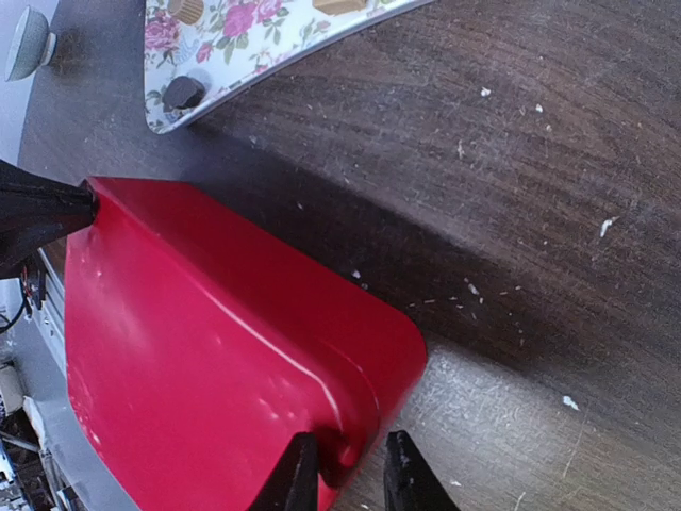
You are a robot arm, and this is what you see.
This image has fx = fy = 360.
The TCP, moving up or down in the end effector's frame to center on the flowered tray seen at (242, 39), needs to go 126 mm up.
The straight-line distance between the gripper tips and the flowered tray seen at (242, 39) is 195 mm.
